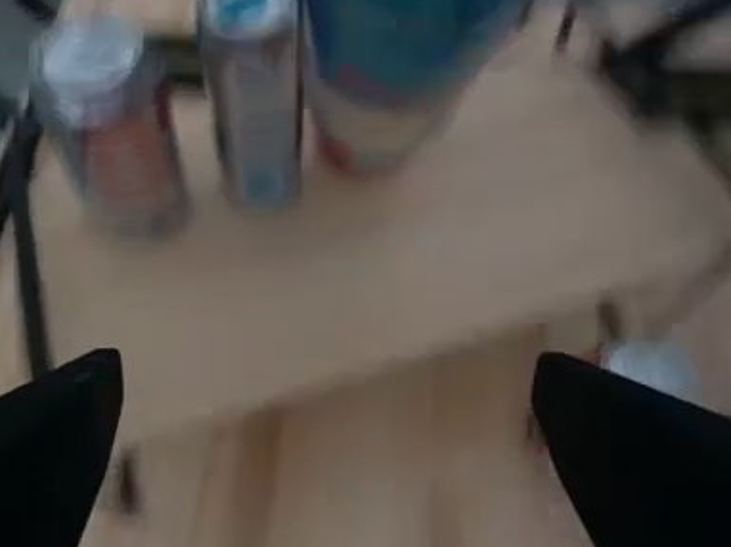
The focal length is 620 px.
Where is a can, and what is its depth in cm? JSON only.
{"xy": [102, 94], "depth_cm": 27.7}
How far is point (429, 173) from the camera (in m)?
0.401
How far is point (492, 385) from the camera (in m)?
0.479
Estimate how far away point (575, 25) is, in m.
0.468
